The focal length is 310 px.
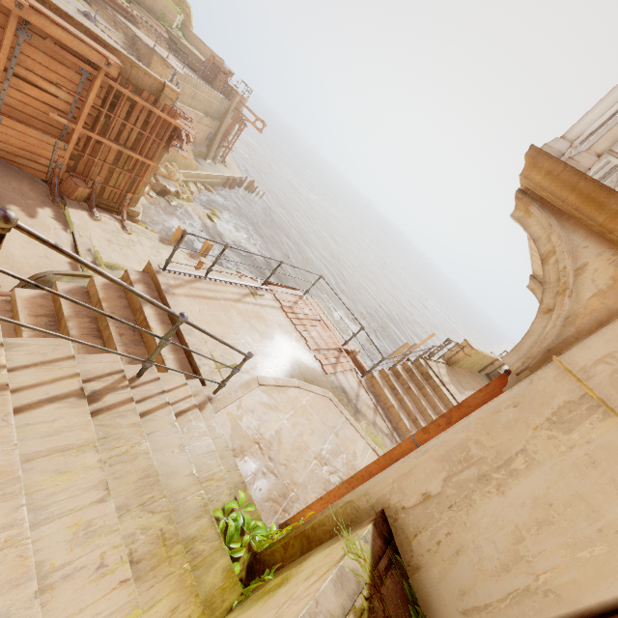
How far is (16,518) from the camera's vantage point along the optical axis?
1.56 m

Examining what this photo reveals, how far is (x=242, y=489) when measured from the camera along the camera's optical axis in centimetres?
374

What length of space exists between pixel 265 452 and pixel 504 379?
3411 mm

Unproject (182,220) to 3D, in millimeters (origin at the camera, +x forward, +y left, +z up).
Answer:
(23281, 9494, 6657)

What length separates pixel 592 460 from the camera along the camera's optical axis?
1.58 meters

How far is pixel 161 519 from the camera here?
7.74 feet

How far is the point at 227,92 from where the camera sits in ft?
93.2

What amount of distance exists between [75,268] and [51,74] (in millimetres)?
5870

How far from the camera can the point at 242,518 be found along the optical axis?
10.6ft

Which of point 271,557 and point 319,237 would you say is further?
point 319,237

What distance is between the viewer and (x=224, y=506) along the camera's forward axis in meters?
3.18

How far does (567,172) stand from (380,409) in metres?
7.40

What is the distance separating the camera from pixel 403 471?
2266 millimetres

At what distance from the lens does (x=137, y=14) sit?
22.0 m

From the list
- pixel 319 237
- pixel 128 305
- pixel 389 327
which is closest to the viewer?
pixel 128 305

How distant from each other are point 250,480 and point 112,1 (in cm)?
3024

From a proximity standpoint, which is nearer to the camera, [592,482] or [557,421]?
[592,482]

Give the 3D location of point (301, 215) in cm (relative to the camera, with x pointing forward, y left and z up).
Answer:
(5931, 139, 1789)

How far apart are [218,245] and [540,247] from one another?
81.6 ft

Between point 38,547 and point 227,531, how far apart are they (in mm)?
1739

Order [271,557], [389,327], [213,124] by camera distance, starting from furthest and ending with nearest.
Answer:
1. [389,327]
2. [213,124]
3. [271,557]

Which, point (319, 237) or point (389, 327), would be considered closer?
point (389, 327)

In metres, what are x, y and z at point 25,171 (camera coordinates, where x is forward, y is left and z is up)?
(10.48, 9.61, 4.67)
